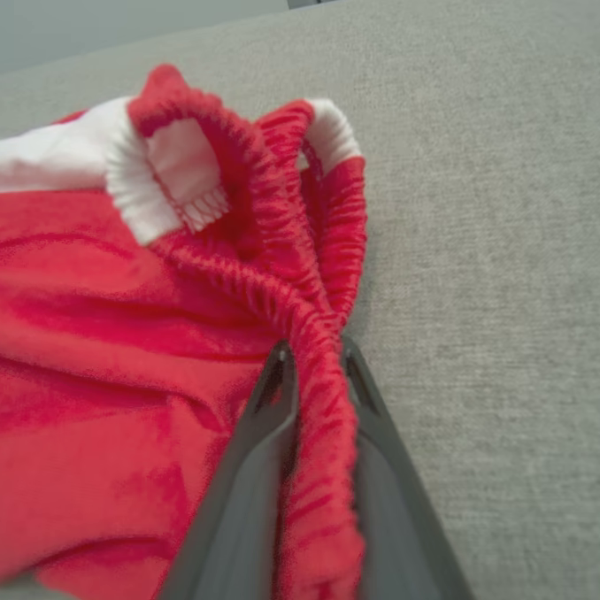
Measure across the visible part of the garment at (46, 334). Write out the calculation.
Physical span: about 12.3 cm
Opposite edges: (45, 584), (48, 126)
Span in pixels = sqrt((48 - 45)^2 + (584 - 126)^2) = 458 px
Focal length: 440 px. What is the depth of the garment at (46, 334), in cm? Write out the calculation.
Depth = focal length * physical span / span in pixels = 440 * 12.3 / 458 = 11.8 cm
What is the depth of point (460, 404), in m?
0.098
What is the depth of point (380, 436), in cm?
7.3
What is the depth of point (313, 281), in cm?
10.0
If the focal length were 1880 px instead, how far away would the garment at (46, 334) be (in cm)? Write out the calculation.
Depth = focal length * physical span / span in pixels = 1880 * 12.3 / 458 = 50.5 cm
